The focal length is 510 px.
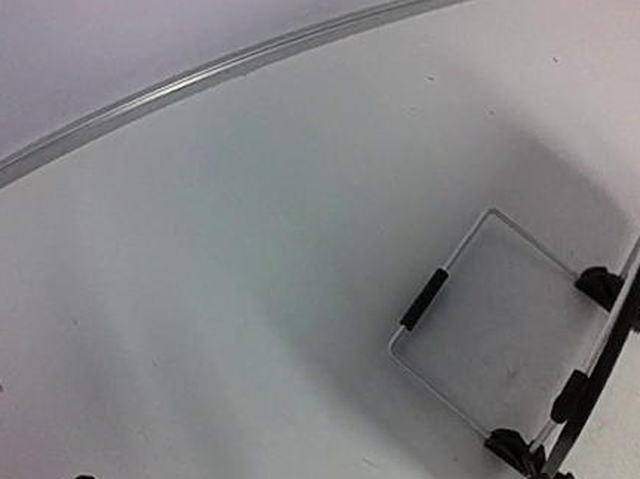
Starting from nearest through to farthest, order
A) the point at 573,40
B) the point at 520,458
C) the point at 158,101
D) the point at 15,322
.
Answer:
the point at 520,458, the point at 15,322, the point at 158,101, the point at 573,40

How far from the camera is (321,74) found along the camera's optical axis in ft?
1.632

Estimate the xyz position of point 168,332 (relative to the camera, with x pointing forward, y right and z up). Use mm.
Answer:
(362, -113, -69)

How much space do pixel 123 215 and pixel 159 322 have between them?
0.107 metres

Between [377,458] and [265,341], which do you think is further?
[265,341]

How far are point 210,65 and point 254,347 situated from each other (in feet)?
1.059

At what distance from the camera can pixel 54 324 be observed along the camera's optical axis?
0.362 metres

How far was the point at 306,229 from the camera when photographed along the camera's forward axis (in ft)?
1.331

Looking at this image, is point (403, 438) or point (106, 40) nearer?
point (403, 438)

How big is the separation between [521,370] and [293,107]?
1.021 feet

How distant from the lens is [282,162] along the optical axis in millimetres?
440

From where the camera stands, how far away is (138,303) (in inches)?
14.69

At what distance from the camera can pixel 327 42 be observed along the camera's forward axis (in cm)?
52.8

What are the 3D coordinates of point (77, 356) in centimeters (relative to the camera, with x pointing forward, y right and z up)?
(35.0, -18.5, -8.9)

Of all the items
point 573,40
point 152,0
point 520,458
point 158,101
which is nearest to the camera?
point 520,458

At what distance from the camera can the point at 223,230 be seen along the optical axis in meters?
0.406

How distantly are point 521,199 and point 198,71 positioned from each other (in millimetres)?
356

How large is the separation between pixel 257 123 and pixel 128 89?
15.5 centimetres

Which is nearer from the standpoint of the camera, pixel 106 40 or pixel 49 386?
pixel 49 386

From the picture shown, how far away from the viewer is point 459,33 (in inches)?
21.29

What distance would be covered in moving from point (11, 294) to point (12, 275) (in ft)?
0.061

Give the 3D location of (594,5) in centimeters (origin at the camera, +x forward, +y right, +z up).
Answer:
(59.9, 39.3, 33.7)

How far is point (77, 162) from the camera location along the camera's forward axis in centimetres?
44.4
